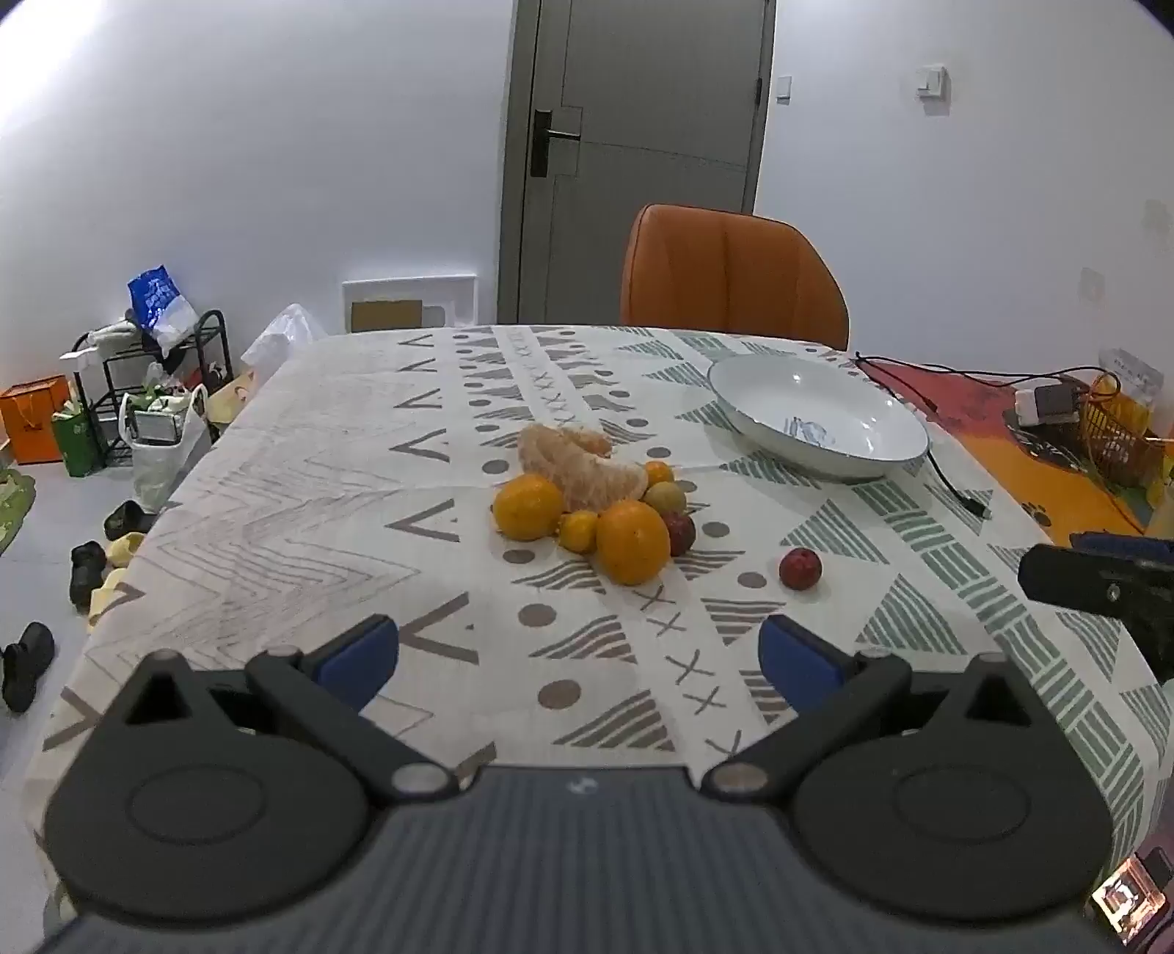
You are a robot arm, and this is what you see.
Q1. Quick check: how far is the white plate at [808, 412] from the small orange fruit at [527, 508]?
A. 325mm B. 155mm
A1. A

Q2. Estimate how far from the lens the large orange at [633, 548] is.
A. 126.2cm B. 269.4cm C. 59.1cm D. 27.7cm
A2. D

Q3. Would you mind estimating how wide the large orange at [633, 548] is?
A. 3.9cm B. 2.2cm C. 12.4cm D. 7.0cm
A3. A

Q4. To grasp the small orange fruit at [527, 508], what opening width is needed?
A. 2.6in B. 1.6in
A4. B

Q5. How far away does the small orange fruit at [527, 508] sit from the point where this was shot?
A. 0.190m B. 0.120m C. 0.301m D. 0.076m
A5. C

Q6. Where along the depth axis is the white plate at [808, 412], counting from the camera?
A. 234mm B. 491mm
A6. B

